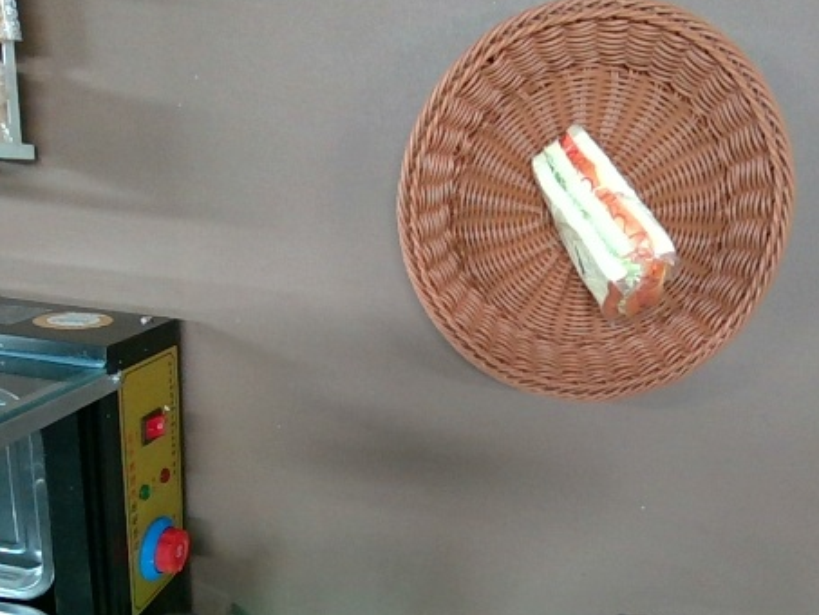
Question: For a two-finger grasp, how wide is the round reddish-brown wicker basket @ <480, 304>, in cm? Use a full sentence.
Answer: The width across the round reddish-brown wicker basket @ <480, 304> works out to 29.0 centimeters.

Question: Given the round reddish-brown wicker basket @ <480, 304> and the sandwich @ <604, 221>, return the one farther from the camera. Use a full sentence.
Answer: Of the round reddish-brown wicker basket @ <480, 304> and the sandwich @ <604, 221>, the one farther from the camera is the round reddish-brown wicker basket.

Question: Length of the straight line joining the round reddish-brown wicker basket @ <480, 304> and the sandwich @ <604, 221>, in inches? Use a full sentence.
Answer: distance from the round reddish-brown wicker basket @ <480, 304> to the sandwich @ <604, 221> is roughly 5.7 inches

